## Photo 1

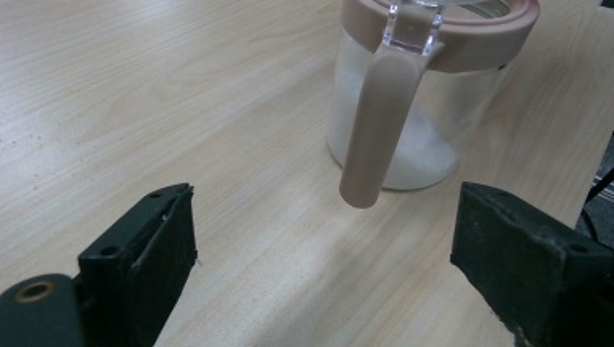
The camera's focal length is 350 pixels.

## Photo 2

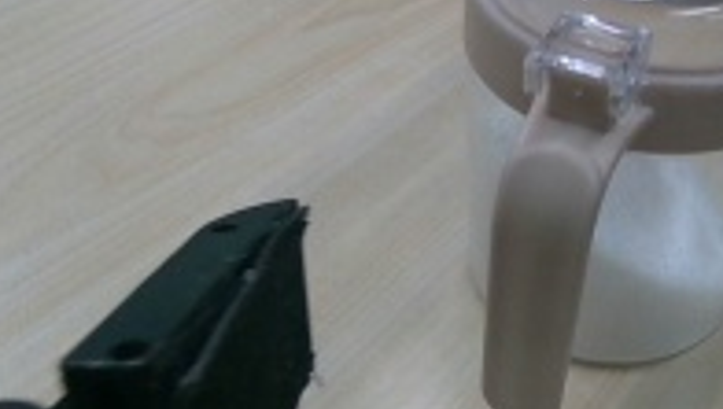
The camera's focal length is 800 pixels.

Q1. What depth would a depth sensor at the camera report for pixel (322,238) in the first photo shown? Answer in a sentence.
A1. From the lens, pixel (322,238) in the first photo shown is about 0.170 metres away.

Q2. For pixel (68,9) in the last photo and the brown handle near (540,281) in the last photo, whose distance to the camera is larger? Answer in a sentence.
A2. Between pixel (68,9) in the last photo and the brown handle near (540,281) in the last photo, the object deeper in the scene is pixel (68,9) in the last photo.

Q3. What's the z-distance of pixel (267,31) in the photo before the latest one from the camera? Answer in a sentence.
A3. Measured from the camera, pixel (267,31) in the photo before the latest one is 0.307 metres away.

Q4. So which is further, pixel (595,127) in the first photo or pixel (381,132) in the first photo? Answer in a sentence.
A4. Looking at pixel (595,127) in the first photo and pixel (381,132) in the first photo, the one further back is pixel (595,127) in the first photo.

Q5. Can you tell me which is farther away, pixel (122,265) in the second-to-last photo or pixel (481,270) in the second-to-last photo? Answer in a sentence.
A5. Checking pixel (122,265) in the second-to-last photo against pixel (481,270) in the second-to-last photo, the farther from the camera turns out to be pixel (481,270) in the second-to-last photo.

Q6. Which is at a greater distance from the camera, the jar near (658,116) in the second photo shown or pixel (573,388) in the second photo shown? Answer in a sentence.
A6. Of the jar near (658,116) in the second photo shown and pixel (573,388) in the second photo shown, the camera is farther from pixel (573,388) in the second photo shown.

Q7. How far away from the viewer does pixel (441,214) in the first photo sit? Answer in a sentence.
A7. In camera coordinates, pixel (441,214) in the first photo has a depth of 0.184 metres.

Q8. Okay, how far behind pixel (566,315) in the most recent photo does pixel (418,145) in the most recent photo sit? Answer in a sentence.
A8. Compared with pixel (566,315) in the most recent photo, pixel (418,145) in the most recent photo is farther from the lens by 0.124 metres.

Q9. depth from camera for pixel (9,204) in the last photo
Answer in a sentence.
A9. The estimated depth of pixel (9,204) in the last photo from the camera is 0.263 metres.

